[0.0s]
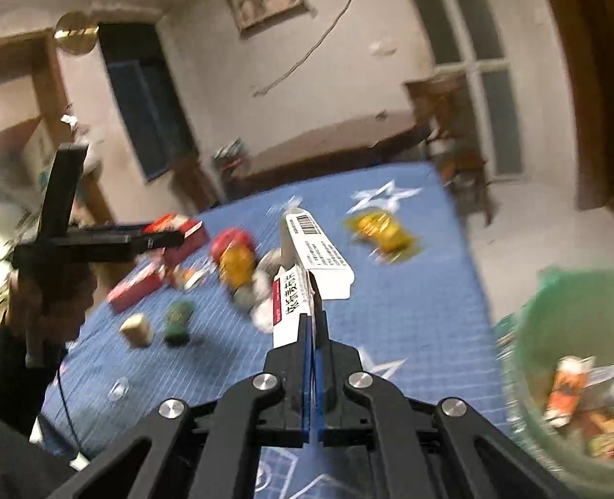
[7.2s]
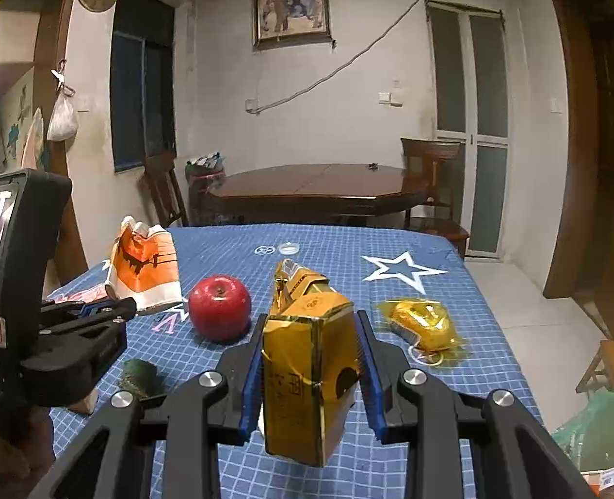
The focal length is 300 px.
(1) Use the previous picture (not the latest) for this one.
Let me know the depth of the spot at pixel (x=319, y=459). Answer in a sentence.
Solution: From where the picture was taken, the spot at pixel (x=319, y=459) is about 18.3 cm away.
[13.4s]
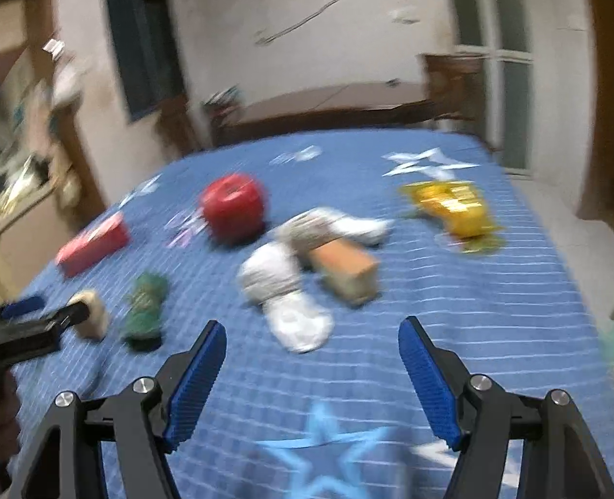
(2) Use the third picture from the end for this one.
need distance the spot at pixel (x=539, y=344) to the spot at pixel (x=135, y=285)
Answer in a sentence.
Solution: The spot at pixel (x=135, y=285) lies at a distance from the spot at pixel (x=539, y=344) of about 65.7 cm.
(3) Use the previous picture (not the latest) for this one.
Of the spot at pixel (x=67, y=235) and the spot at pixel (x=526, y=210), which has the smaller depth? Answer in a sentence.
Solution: Comparing how far the spot at pixel (x=67, y=235) and the spot at pixel (x=526, y=210) are from the camera, the nearer is the spot at pixel (x=67, y=235).
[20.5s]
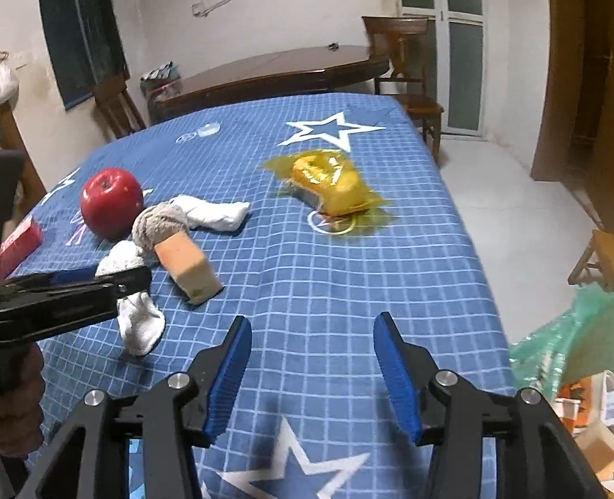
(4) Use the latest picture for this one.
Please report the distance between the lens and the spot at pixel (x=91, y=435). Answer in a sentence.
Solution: The depth of the spot at pixel (x=91, y=435) is 4.8 cm.
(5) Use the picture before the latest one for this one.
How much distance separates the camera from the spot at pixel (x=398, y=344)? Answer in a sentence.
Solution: The spot at pixel (x=398, y=344) has a depth from the camera of 19.2 cm.
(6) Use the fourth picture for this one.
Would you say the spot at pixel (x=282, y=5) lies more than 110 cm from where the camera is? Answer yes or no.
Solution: yes
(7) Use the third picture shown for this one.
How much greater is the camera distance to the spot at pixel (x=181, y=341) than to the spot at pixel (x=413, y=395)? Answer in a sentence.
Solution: The offset in depth of the spot at pixel (x=181, y=341) relative to the spot at pixel (x=413, y=395) is 6.7 cm.
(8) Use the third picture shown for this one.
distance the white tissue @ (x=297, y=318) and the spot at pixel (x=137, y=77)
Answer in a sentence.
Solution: The distance from the white tissue @ (x=297, y=318) to the spot at pixel (x=137, y=77) is 204.3 cm.
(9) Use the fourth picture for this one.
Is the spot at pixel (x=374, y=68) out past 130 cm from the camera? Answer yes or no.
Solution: no
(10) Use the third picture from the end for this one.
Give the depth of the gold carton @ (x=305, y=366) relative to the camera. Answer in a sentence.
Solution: The depth of the gold carton @ (x=305, y=366) is 9.1 cm.
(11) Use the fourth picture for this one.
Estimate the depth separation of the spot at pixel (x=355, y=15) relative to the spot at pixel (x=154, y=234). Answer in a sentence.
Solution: From the camera, the spot at pixel (x=355, y=15) is more distant than the spot at pixel (x=154, y=234) by 126.9 cm.
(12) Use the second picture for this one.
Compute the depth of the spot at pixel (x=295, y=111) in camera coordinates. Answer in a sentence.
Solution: The camera is separated from the spot at pixel (x=295, y=111) by 205.9 cm.
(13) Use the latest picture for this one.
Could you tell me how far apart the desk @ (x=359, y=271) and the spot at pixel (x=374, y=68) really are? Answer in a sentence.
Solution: A straight line from the desk @ (x=359, y=271) to the spot at pixel (x=374, y=68) would be 107.0 cm long.
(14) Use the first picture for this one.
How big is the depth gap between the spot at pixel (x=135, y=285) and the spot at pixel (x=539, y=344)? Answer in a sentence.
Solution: Behind the spot at pixel (x=539, y=344), at a greater camera distance, sits the spot at pixel (x=135, y=285), by 29.0 cm.
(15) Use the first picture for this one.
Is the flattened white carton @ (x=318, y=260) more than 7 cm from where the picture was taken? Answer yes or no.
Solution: yes
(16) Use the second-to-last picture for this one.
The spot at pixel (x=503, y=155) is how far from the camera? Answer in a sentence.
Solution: Looking through the camera, the spot at pixel (x=503, y=155) is about 186.6 cm away.
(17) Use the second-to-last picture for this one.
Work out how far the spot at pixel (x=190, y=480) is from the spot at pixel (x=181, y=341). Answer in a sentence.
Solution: The distance of the spot at pixel (x=190, y=480) from the spot at pixel (x=181, y=341) is about 11.8 cm.
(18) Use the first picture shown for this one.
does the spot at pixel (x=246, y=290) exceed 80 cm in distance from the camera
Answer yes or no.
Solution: no
